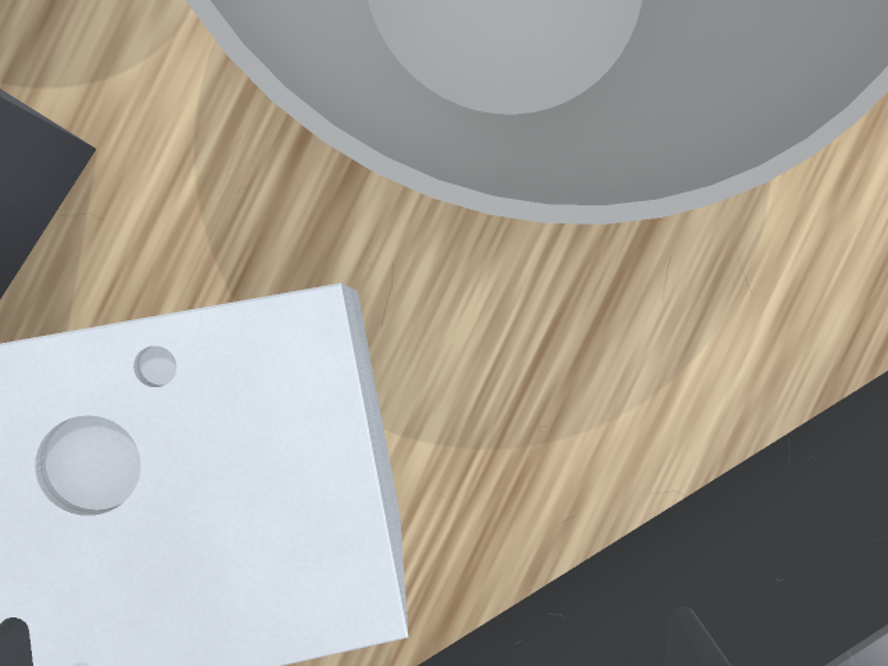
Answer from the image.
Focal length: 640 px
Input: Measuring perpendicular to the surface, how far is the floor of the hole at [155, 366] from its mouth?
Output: about 0.3 cm
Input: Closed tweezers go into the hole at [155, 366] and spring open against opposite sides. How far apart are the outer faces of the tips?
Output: about 0.8 cm
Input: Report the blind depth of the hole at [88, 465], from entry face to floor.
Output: about 0.4 cm
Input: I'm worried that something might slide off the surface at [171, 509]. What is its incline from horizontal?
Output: about 0 degrees
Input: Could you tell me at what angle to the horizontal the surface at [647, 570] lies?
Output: about 90 degrees
